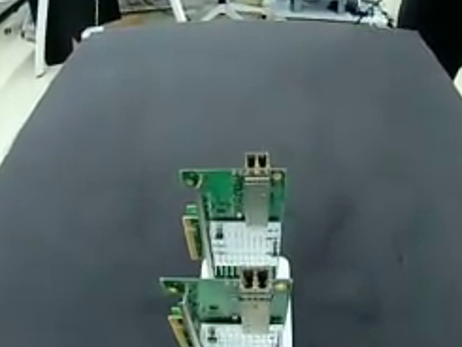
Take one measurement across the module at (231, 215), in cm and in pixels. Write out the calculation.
True span ≈ 6.6 cm
Opposite edges: (183, 217), (283, 213)
Span in the image = √((283 - 183)² + (217 - 213)²) = 100 px
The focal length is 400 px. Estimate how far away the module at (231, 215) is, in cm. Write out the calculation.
Distance = focal length · true span / span in the image = 400 · 6.6 / 100 = 26.4 cm
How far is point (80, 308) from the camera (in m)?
0.34
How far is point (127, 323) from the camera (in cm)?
32.8
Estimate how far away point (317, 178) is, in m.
0.43
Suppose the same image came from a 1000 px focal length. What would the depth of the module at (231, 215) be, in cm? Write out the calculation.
Distance = focal length · true span / span in the image = 1000 · 6.6 / 100 = 66.0 cm
